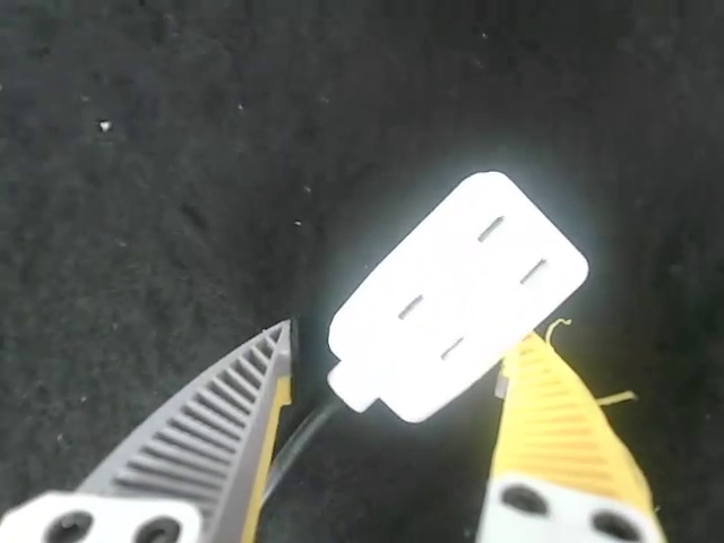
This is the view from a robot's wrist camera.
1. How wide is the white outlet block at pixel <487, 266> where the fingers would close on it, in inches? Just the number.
1.2
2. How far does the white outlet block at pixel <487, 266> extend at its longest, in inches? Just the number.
2.2
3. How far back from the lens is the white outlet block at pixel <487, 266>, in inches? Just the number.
4.0
